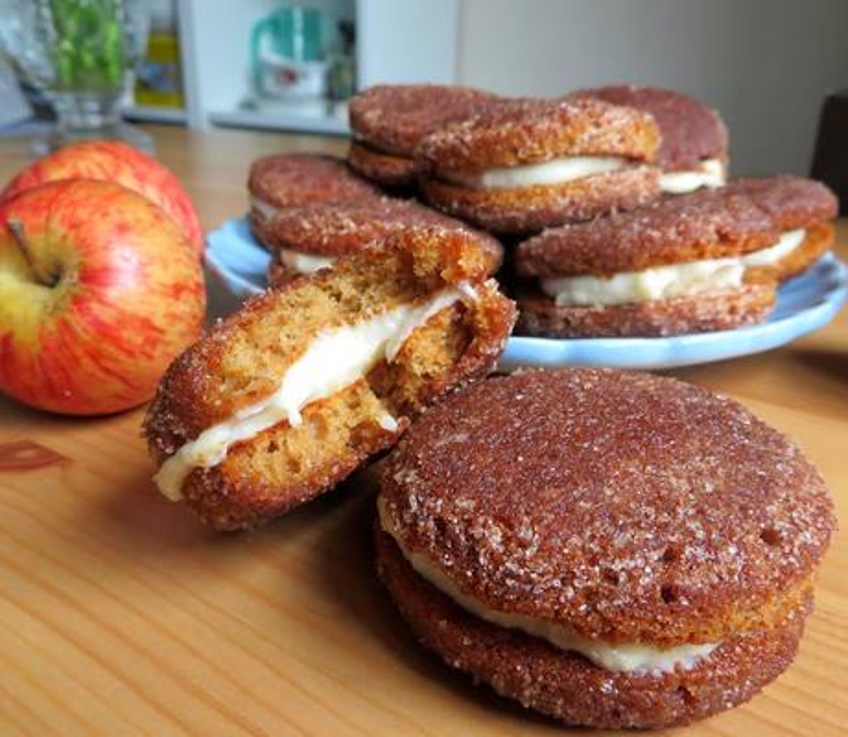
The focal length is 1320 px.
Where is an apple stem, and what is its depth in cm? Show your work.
Location: (28, 253)
Edges: (10, 218), (50, 286)
Apparent size = √((50 - 10)² + (286 - 218)²) = 79 px
Real size ≈ 1.8 cm
Distance from the camera = focal length × real size / apparent size = 1320 × 1.8 / 79 = 30.1 cm
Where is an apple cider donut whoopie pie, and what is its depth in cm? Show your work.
Location: (601, 542)
Edges: (380, 505), (812, 579)
Apparent size = √((812 - 380)² + (579 - 505)²) = 438 px
Real size ≈ 7.4 cm
Distance from the camera = focal length × real size / apparent size = 1320 × 7.4 / 438 = 22.3 cm
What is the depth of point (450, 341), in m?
0.27
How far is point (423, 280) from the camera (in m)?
0.27
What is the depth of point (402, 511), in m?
0.23
